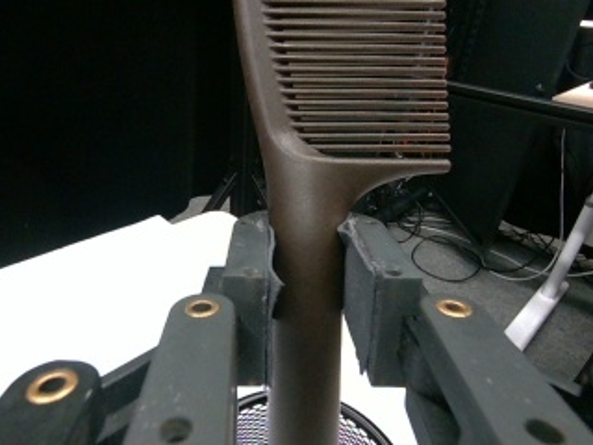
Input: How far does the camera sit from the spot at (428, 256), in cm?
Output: 167.7 cm
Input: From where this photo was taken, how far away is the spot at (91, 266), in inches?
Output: 15.6 in
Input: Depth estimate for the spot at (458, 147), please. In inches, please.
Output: 62.3 in
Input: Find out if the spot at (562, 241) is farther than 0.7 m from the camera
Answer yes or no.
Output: Yes
